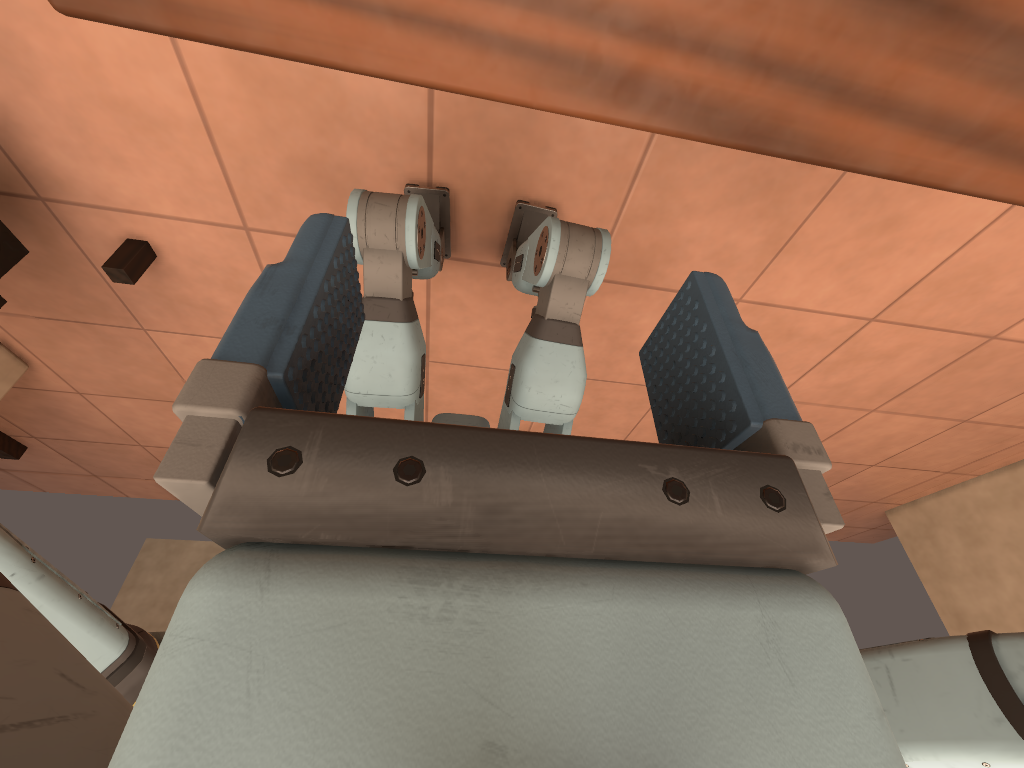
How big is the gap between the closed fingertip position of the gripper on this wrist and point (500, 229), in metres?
1.22

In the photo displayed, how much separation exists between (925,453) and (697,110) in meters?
3.21

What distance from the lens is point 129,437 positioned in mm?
2353

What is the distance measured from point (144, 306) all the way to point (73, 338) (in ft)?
1.48

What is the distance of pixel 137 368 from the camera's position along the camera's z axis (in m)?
1.83

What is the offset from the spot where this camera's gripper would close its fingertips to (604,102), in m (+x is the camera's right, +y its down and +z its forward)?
(0.065, -0.176, 0.171)

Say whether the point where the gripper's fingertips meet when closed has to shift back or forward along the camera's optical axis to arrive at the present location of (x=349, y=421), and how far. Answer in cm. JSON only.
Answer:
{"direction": "back", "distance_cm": 6.3}

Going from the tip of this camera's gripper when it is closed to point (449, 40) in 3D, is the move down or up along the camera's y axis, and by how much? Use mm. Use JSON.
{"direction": "up", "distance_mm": 197}

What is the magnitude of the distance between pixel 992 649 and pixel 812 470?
424 millimetres

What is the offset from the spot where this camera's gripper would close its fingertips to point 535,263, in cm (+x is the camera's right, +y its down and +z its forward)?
(4.5, -21.2, 69.4)

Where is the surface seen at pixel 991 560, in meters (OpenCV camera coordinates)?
(3.000, 1.104, 2.596)

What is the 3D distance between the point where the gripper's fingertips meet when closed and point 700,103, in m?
0.28

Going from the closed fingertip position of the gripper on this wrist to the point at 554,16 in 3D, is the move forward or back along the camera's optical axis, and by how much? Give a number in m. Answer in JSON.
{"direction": "forward", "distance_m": 0.133}

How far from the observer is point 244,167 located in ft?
3.66

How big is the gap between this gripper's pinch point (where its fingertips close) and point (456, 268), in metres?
1.32

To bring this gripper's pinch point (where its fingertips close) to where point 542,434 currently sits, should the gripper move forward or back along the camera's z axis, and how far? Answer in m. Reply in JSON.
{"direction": "back", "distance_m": 0.058}

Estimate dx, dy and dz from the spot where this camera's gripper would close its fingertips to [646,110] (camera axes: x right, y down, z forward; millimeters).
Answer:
(97, -173, 175)

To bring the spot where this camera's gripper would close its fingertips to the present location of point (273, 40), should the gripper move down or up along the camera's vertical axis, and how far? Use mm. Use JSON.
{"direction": "up", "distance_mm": 198}

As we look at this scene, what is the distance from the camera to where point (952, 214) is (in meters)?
1.21

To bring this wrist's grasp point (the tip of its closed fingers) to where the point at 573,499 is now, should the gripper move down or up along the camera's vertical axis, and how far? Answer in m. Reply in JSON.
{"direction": "down", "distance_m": 0.045}
